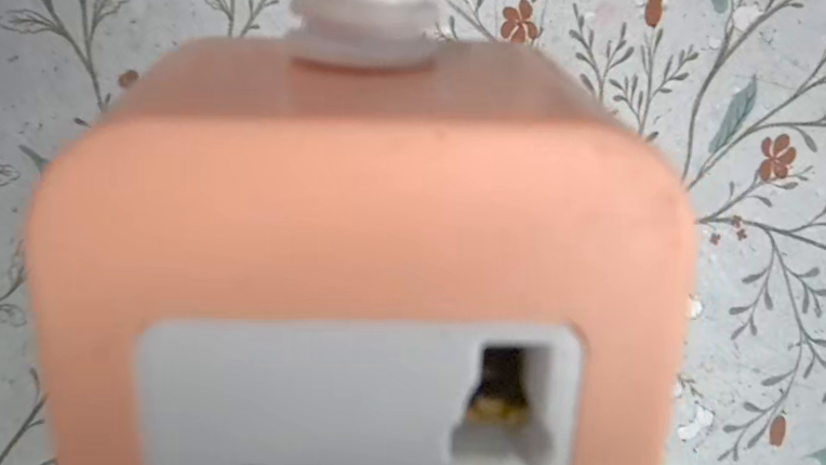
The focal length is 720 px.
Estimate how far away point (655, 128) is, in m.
0.225
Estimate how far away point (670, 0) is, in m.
0.220
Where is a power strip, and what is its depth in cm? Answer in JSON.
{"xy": [359, 253], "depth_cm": 5.3}
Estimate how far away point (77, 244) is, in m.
0.052
